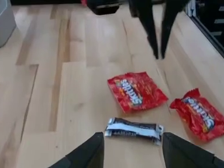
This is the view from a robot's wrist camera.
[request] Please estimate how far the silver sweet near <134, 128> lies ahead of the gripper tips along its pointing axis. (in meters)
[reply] It's 0.126 meters.
